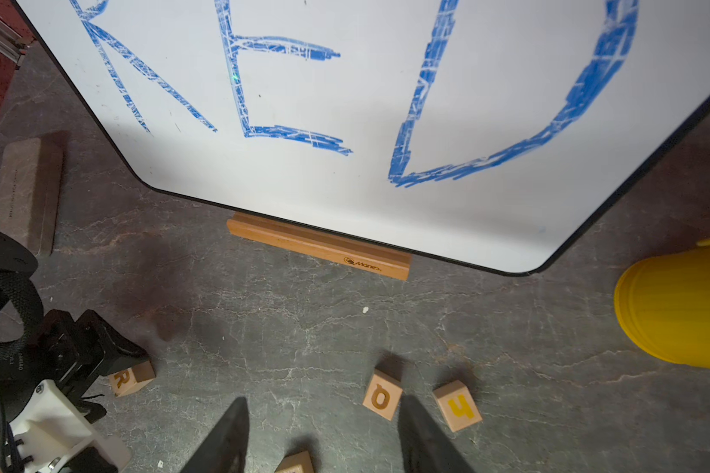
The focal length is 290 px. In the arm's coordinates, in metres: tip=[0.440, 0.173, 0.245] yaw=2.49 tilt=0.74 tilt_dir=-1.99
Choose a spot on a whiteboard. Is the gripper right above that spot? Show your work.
Whiteboard: pixel (442, 127)
Spot straight below the gripper: (365, 358)
Gap right in the picture ~ 0.060 m
Gap up in the picture ~ 0.139 m
Picture right, in the arm's axes = (cos(yaw), sin(yaw)) = (cos(2.49), sin(2.49)) = (-0.795, 0.606)
Picture up, in the arm's axes = (-sin(yaw), cos(yaw)) = (-0.606, -0.795)
Move = gap right * picture right + gap up * picture up = 0.060 * (-0.795, 0.606) + 0.139 * (-0.606, -0.795) = (-0.132, -0.074) m
Target = tip + move = (0.440, 0.173) + (-0.132, -0.074) = (0.308, 0.099) m
Length of the move = sqrt((-0.132)**2 + (-0.074)**2) = 0.151 m
Lined up (within 0.02 m)? 0.151 >= 0.02, so no
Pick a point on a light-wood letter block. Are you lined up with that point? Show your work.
Light-wood letter block: pixel (453, 398)
Spot straight below the gripper: (365, 358)
Gap right in the picture ~ 0.080 m
Gap up in the picture ~ -0.028 m
Picture right, in the arm's axes = (cos(yaw), sin(yaw)) = (cos(2.49), sin(2.49)) = (-0.795, 0.606)
Picture up, in the arm's axes = (-sin(yaw), cos(yaw)) = (-0.606, -0.795)
Move = gap right * picture right + gap up * picture up = 0.080 * (-0.795, 0.606) + (-0.028) * (-0.606, -0.795) = (-0.047, 0.071) m
Target = tip + move = (0.440, 0.173) + (-0.047, 0.071) = (0.393, 0.244) m
Length of the move = sqrt((-0.047)**2 + 0.071**2) = 0.085 m
Lined up (within 0.02 m)? 0.085 >= 0.02, so no
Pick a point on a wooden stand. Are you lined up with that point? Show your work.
Wooden stand: pixel (367, 256)
Spot straight below the gripper: (365, 358)
Gap right in the picture ~ 0.008 m
Gap up in the picture ~ 0.090 m
Picture right, in the arm's axes = (cos(yaw), sin(yaw)) = (cos(2.49), sin(2.49)) = (-0.795, 0.606)
Picture up, in the arm's axes = (-sin(yaw), cos(yaw)) = (-0.606, -0.795)
Move = gap right * picture right + gap up * picture up = 0.008 * (-0.795, 0.606) + 0.090 * (-0.606, -0.795) = (-0.061, -0.067) m
Target = tip + move = (0.440, 0.173) + (-0.061, -0.067) = (0.379, 0.106) m
Length of the move = sqrt((-0.061)**2 + (-0.067)**2) = 0.091 m
Lined up (within 0.02 m)? 0.091 >= 0.02, so no
